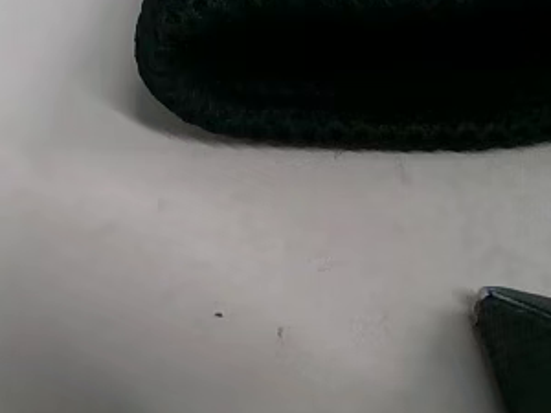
Q: What's the camera depth reading for the point at <151, 90>?
A: About 4.9 inches
Q: I want to know how far the point at <528, 248> is from the camera.
A: About 4.5 inches
Q: Is the point at <392, 199> located more distant from the camera compared to the point at <168, 390>? (yes/no)
A: Yes
Q: From where this photo was taken, how far away is the point at <175, 219>?
A: About 4.5 inches
Q: Report the depth value at the point at <381, 166>.
A: About 4.8 inches
Q: Work out how far the point at <234, 382> is from the camera's viewpoint.
A: About 3.9 inches
Q: Straight-line distance, the point at <151, 90> to the point at <528, 248>?
A: About 2.5 inches
